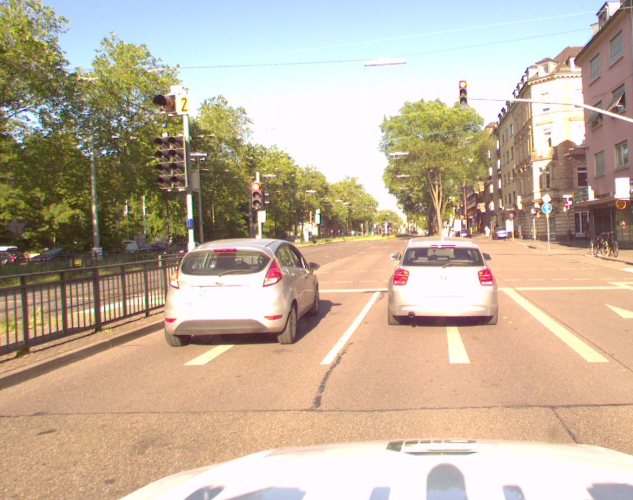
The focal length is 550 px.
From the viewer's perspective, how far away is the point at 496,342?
7.25m

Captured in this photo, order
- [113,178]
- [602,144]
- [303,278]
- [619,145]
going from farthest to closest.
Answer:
1. [113,178]
2. [602,144]
3. [619,145]
4. [303,278]

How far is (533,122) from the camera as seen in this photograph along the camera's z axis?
5050cm

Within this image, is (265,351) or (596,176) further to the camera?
(596,176)

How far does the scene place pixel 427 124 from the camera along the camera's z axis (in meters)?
65.9

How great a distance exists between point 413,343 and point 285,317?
5.66 ft

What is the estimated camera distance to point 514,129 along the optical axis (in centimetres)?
6246

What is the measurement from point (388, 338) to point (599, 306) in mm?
4912

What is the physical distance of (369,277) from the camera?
17171mm

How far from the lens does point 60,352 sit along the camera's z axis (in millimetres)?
7384

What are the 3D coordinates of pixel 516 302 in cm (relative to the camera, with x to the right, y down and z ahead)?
(414, 108, 1067)

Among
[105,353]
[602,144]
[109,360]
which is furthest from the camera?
[602,144]

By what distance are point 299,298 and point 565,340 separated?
3.91 m

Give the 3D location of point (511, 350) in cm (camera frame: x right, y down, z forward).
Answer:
(251, 127, 668)

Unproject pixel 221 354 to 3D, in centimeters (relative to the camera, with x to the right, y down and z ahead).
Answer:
(-109, 128, 731)

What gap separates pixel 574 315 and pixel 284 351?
518cm

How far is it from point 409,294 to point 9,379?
4835mm

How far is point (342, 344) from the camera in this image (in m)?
7.46

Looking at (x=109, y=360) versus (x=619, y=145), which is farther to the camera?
(x=619, y=145)

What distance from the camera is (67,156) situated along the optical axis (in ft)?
152

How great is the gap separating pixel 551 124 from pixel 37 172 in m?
43.0

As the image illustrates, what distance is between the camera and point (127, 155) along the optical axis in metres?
48.3

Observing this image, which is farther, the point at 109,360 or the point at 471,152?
the point at 471,152
